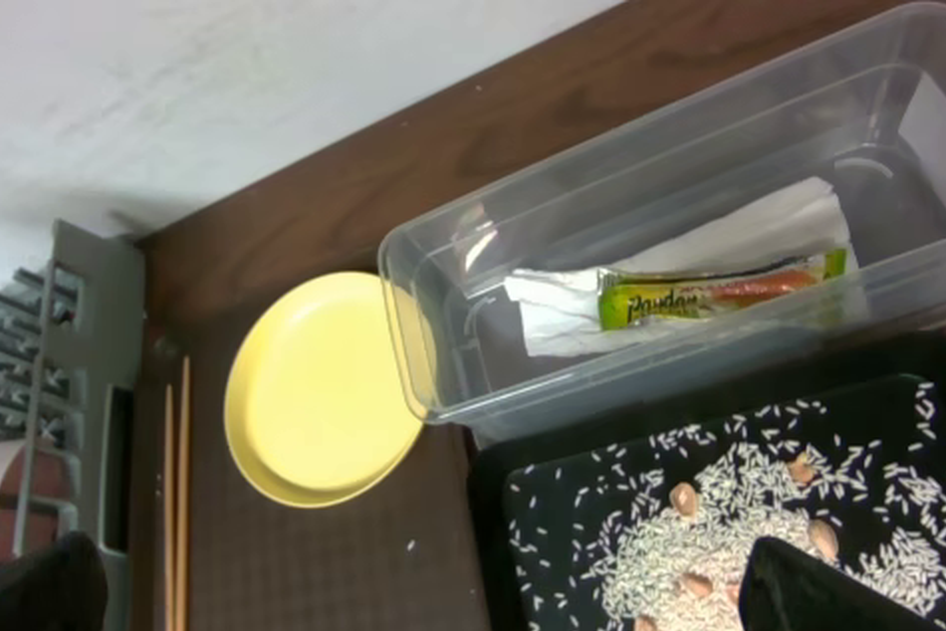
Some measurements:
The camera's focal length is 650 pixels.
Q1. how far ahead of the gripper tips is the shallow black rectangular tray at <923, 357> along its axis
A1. 9.4 inches

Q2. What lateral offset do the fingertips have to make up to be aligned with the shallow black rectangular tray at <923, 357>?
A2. Right 10.6 inches

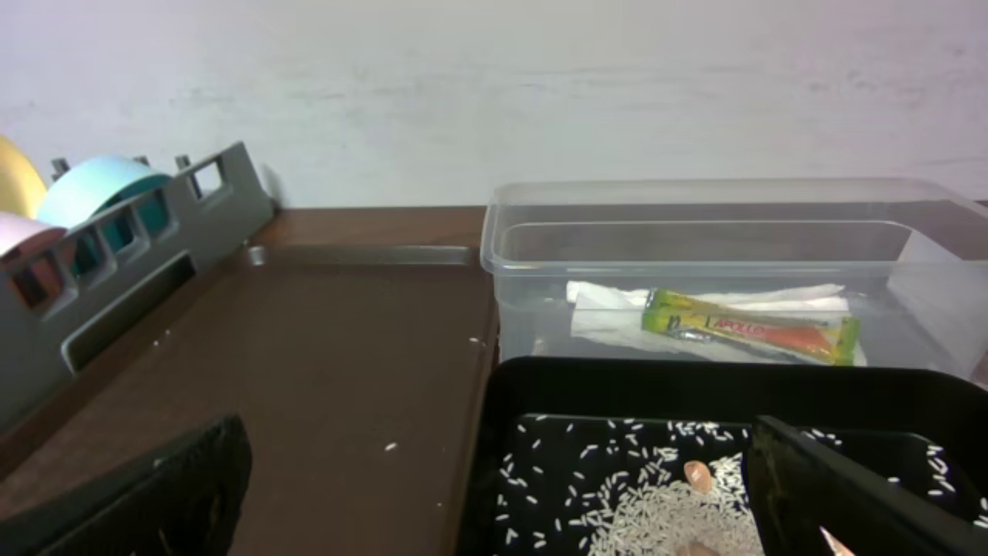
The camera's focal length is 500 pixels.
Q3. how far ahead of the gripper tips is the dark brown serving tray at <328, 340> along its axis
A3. 10.5 inches

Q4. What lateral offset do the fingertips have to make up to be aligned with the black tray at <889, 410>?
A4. Right 9.1 inches

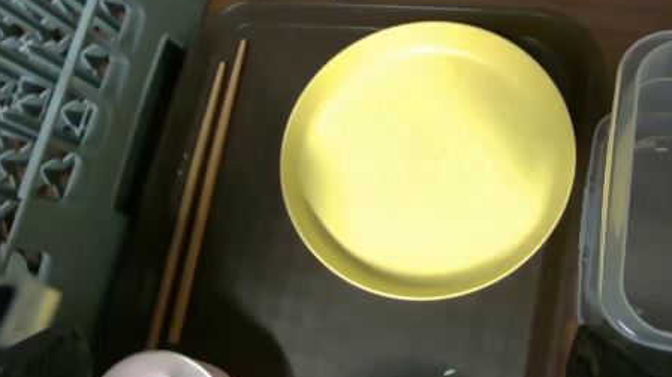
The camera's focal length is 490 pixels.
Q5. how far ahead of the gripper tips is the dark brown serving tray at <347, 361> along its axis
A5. 6.5 inches

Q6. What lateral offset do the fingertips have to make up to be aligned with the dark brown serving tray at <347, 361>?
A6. Right 0.6 inches

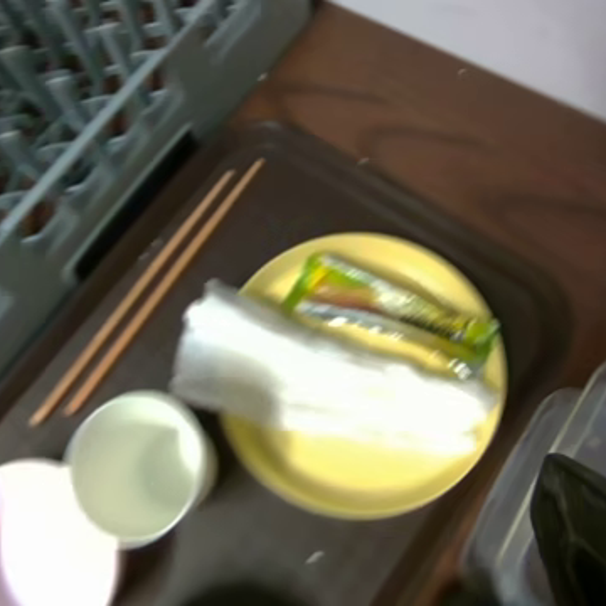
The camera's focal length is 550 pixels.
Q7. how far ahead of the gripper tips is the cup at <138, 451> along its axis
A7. 7.5 inches

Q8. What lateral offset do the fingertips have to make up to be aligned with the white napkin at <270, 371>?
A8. Right 0.3 inches

